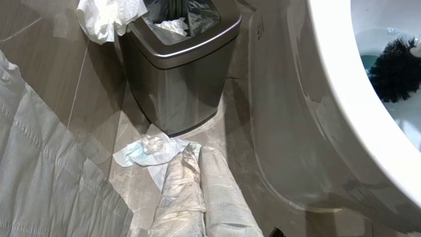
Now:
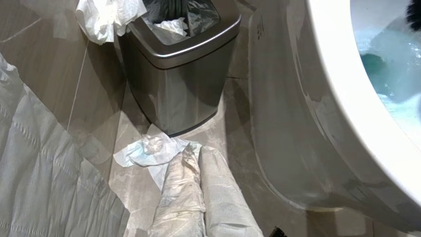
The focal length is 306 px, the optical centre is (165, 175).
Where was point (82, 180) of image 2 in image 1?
[85, 180]
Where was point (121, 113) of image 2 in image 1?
[121, 113]
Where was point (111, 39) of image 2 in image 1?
[112, 38]
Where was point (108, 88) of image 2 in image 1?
[108, 88]
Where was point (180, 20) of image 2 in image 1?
[180, 20]
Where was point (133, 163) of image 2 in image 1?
[133, 163]
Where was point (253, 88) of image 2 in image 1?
[253, 88]
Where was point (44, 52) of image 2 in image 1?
[45, 51]
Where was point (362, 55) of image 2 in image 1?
[363, 56]
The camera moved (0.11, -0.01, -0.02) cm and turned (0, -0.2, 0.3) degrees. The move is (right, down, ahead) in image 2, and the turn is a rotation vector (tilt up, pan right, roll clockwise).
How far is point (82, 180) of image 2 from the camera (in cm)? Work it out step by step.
In image 1: (85, 180)
Lens distortion: small
Without the rotation = (85, 180) rotated by (0, 0.2, -0.3) degrees = (86, 180)
Parallax in x = 86 − 82 = 4 px, too small to triangulate
Depth by eye ≈ 29.7 cm
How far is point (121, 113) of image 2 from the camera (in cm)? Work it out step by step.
In image 1: (121, 113)
Lens distortion: small
Without the rotation = (121, 113) rotated by (0, 0.2, -0.3) degrees = (122, 113)
Parallax in x = 122 − 121 = 1 px, too small to triangulate
Depth by eye ≈ 82.9 cm
